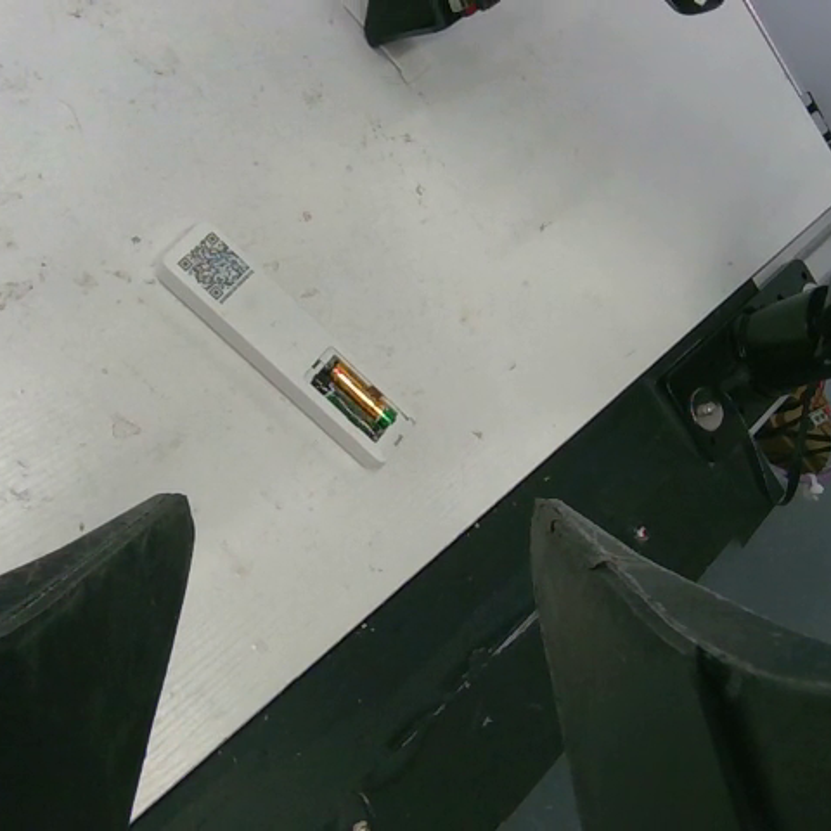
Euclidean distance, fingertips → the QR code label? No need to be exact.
25 centimetres
